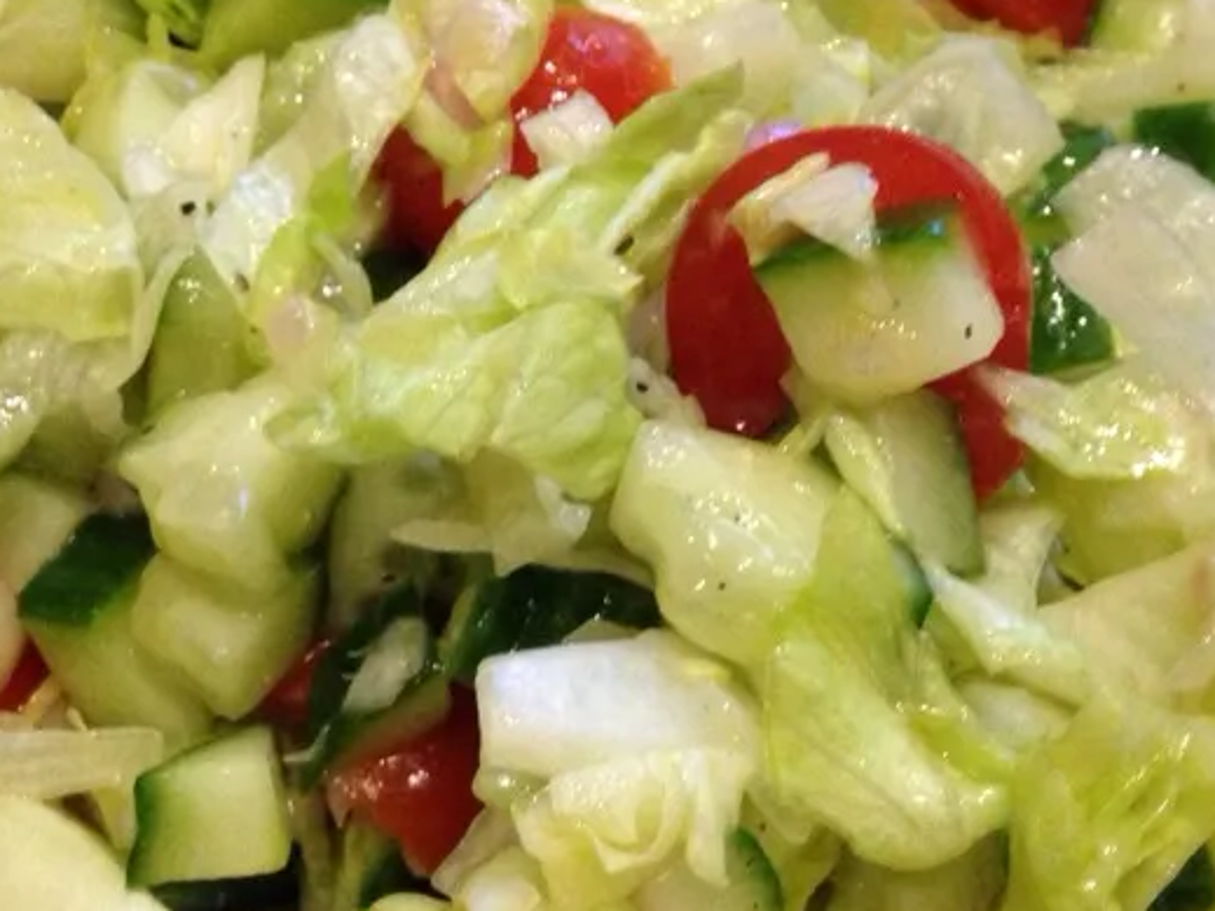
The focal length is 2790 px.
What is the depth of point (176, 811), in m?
0.180
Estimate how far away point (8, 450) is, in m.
0.187
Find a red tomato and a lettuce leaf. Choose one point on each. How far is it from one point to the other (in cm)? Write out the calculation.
Red tomato: pixel (747, 324), depth ≈ 18.7 cm
Lettuce leaf: pixel (1087, 858), depth ≈ 17.6 cm
Gap across the image ≈ 4.0 cm
Depth gap = 18.7 - 17.6 = 1.1 cm
Total distance = √(gap across the image² + depth gap²) = √(4.0² + 1.1²) = 4.1 cm
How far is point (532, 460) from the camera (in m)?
0.177
